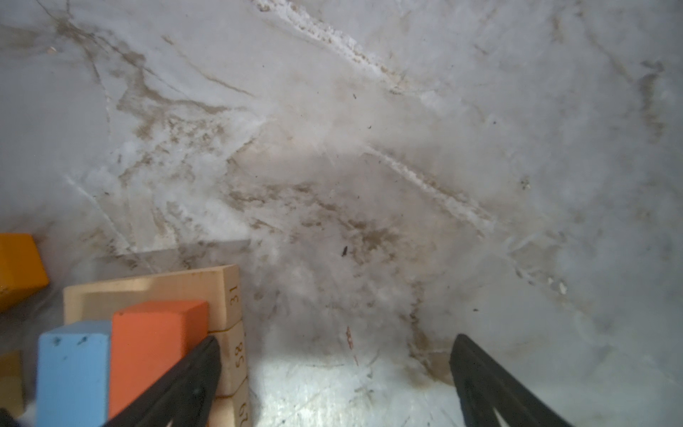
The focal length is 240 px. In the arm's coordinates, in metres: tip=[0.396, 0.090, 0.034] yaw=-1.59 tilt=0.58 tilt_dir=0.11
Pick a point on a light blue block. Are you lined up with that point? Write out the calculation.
Light blue block: at (72, 393)
Spot straight below the gripper: (337, 330)
Error right in the image ~ -0.098 m
Error up in the image ~ -0.013 m
Image right, in the arm's axes = (cos(yaw), sin(yaw)) = (cos(-1.59), sin(-1.59)) = (-0.019, -1.000)
Image up, in the arm's axes = (-sin(yaw), cos(yaw)) = (1.000, -0.019)
Move = error right * image right + error up * image up = -0.098 * (-0.019, -1.000) + (-0.013) * (1.000, -0.019) = (-0.011, 0.098) m
Target = tip + move = (0.396, 0.090) + (-0.011, 0.098) = (0.385, 0.188) m
Length of the move = sqrt((-0.011)**2 + 0.098**2) = 0.099 m
Lined up (within 0.02 m)? 0.099 >= 0.02, so no
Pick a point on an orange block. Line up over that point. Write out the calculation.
Orange block: at (157, 330)
Spot straight below the gripper: (337, 330)
Error right in the image ~ -0.064 m
Error up in the image ~ 0.010 m
Image right, in the arm's axes = (cos(yaw), sin(yaw)) = (cos(-1.59), sin(-1.59)) = (-0.019, -1.000)
Image up, in the arm's axes = (-sin(yaw), cos(yaw)) = (1.000, -0.019)
Move = error right * image right + error up * image up = -0.064 * (-0.019, -1.000) + 0.010 * (1.000, -0.019) = (0.011, 0.064) m
Target = tip + move = (0.396, 0.090) + (0.011, 0.064) = (0.407, 0.154) m
Length of the move = sqrt(0.011**2 + 0.064**2) = 0.065 m
Lined up to begin with (within 0.02 m)? 0.065 >= 0.02, so no
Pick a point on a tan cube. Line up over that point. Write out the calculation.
Tan cube: at (93, 301)
Spot straight below the gripper: (337, 330)
Error right in the image ~ -0.107 m
Error up in the image ~ 0.015 m
Image right, in the arm's axes = (cos(yaw), sin(yaw)) = (cos(-1.59), sin(-1.59)) = (-0.019, -1.000)
Image up, in the arm's axes = (-sin(yaw), cos(yaw)) = (1.000, -0.019)
Move = error right * image right + error up * image up = -0.107 * (-0.019, -1.000) + 0.015 * (1.000, -0.019) = (0.017, 0.107) m
Target = tip + move = (0.396, 0.090) + (0.017, 0.107) = (0.413, 0.197) m
Length of the move = sqrt(0.017**2 + 0.107**2) = 0.108 m
Lined up to begin with (within 0.02 m)? 0.108 >= 0.02, so no
